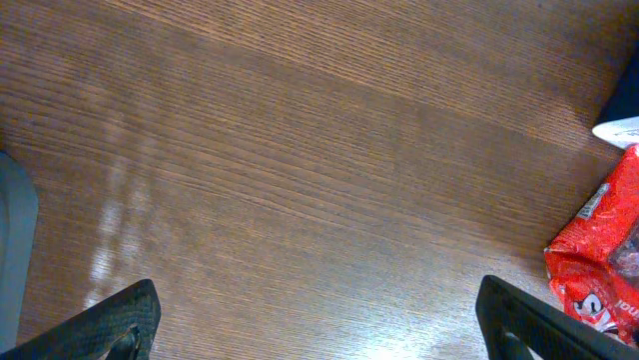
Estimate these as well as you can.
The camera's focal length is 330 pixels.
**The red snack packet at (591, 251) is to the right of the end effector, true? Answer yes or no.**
yes

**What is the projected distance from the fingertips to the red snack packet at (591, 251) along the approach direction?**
0.122 metres

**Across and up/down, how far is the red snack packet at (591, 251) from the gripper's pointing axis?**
right 0.203 metres, down 0.081 metres

